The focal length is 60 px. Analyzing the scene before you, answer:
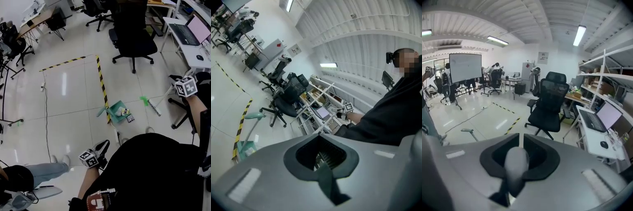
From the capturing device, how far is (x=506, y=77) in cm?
225.9

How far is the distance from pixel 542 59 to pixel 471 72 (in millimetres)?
3107

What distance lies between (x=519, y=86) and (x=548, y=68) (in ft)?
5.514

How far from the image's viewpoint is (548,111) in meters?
1.198

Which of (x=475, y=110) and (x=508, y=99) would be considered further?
(x=508, y=99)

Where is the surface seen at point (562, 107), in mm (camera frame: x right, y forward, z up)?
(1428, 2375, -96)

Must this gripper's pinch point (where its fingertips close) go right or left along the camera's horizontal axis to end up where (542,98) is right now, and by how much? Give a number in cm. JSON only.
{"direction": "right", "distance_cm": 30.7}

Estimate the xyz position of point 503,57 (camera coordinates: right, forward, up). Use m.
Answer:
(-1.553, 3.390, 3.263)

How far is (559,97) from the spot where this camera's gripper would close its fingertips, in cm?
113.7

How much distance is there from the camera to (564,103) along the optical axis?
8.503 feet

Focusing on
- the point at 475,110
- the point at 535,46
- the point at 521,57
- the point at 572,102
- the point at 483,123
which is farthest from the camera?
the point at 521,57

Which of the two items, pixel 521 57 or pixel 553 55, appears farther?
pixel 521 57

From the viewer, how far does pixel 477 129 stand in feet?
3.413

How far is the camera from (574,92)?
53.07 inches

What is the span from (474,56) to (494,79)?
3.961 ft

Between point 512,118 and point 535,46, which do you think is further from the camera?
point 535,46

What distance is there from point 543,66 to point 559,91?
2.395 metres

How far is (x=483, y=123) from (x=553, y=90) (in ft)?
5.380

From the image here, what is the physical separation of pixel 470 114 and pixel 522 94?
2.365 metres

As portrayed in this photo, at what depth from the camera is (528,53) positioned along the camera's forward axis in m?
2.767

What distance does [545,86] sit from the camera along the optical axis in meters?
1.106

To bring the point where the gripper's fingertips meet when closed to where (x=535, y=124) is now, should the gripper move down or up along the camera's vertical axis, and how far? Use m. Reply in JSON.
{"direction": "down", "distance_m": 0.229}

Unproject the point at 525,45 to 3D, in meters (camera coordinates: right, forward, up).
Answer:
(-0.060, 2.649, 3.302)

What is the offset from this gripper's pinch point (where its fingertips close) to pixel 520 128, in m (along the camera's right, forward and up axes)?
(-0.135, 1.186, -0.444)

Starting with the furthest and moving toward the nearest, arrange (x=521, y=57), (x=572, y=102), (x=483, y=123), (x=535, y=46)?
(x=521, y=57) > (x=535, y=46) > (x=572, y=102) > (x=483, y=123)

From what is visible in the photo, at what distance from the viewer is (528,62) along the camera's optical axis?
2593 millimetres

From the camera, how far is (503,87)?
3.571 metres
